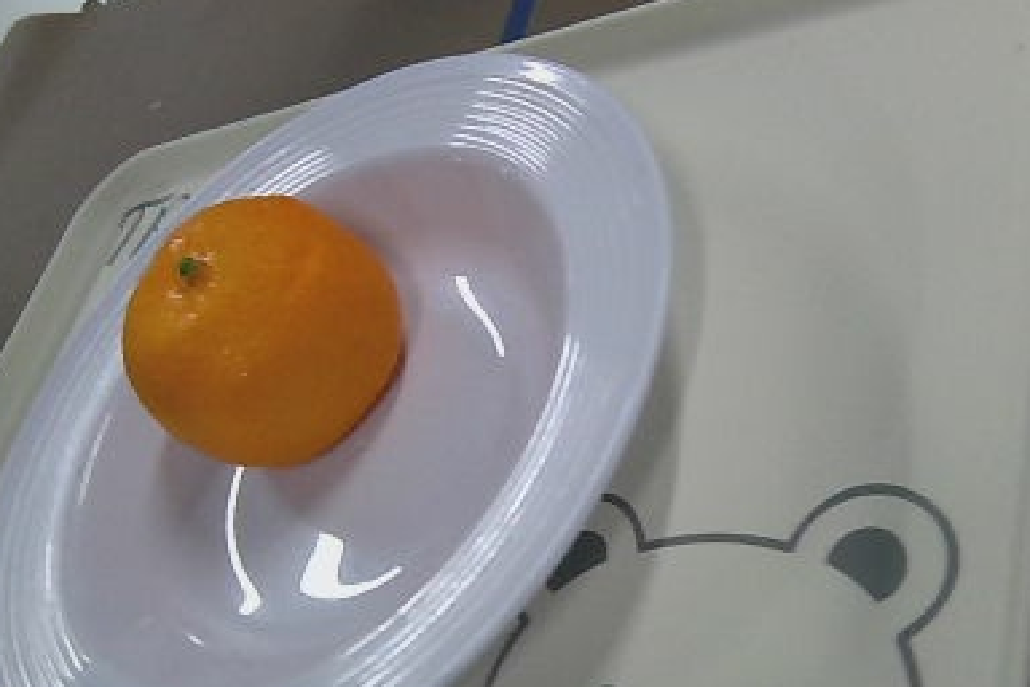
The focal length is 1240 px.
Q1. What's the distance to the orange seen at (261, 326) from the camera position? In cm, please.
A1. Maybe 31.3 cm.

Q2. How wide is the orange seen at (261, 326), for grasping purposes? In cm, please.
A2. That'd be about 7.2 cm.

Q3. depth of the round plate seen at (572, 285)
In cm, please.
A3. Looks like 30.1 cm.

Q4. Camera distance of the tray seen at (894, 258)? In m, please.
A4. 0.281 m or so.

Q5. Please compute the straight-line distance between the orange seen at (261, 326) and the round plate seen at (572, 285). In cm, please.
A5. I get 8.0 cm.

